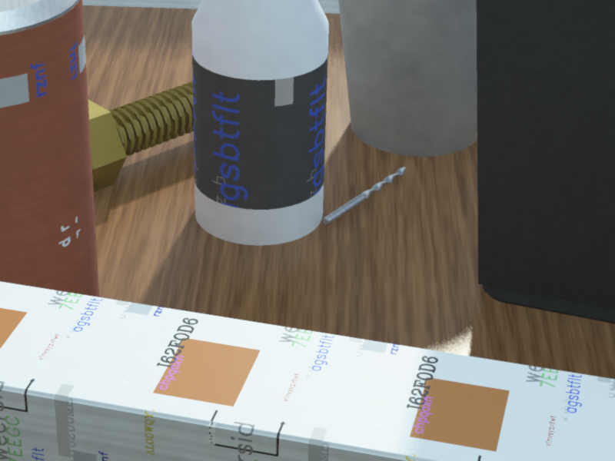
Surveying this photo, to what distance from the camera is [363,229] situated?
554 mm

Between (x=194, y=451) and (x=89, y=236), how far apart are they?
0.549ft

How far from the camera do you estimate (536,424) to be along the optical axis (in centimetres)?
31.0

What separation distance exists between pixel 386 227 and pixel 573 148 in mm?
126

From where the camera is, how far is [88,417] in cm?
31.5

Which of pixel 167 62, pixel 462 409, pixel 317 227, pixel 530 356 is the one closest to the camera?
pixel 462 409

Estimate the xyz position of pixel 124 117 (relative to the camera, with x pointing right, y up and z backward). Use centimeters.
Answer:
(-7.1, 4.4, -57.7)

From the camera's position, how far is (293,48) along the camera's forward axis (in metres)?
0.506

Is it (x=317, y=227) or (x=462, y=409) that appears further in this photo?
(x=317, y=227)

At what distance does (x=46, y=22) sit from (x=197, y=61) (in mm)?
109

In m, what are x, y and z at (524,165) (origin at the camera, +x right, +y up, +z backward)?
(0.066, 0.020, -0.455)

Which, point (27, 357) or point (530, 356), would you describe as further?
point (530, 356)

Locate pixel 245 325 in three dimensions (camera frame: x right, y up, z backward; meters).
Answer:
(-0.014, -0.022, -0.339)

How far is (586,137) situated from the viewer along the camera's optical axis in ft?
1.432

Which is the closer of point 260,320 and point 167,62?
point 260,320

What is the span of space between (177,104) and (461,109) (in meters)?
0.113

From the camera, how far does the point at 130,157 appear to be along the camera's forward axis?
599 mm

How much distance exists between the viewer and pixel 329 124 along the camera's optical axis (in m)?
0.628

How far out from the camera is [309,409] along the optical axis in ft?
1.026

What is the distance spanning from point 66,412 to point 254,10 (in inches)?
8.66

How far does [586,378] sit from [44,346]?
119mm

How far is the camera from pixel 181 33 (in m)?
0.709

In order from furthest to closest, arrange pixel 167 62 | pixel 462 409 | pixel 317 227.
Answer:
pixel 167 62 > pixel 317 227 > pixel 462 409
